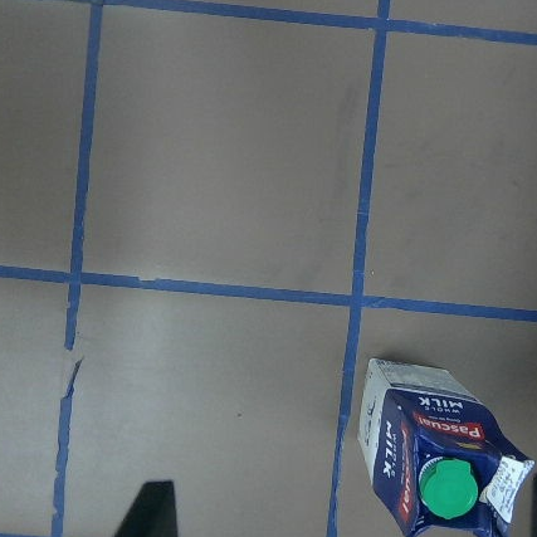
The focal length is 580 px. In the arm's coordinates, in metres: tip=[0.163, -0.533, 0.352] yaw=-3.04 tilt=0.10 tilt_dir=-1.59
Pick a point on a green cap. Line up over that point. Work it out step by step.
Green cap: at (448, 487)
Where the gripper would land: (318, 347)
Error right in the picture ≈ 0.067 m
Error up in the picture ≈ -0.058 m
Picture right, in the arm's axes = (cos(yaw), sin(yaw)) = (cos(-3.04), sin(-3.04)) = (-0.995, -0.101)
Picture up, in the arm's axes = (-sin(yaw), cos(yaw)) = (0.101, -0.995)
Move = error right × picture right + error up × picture up = 0.067 × (-0.995, -0.101) + (-0.058) × (0.101, -0.995) = (-0.073, 0.051) m
New position = tip + move = (0.163, -0.533) + (-0.073, 0.051) = (0.090, -0.482) m
Distance to move = √((-0.073)² + 0.051²) = 0.089 m
Already lined up (within 0.02 m)? 0.089 ≥ 0.02, so no
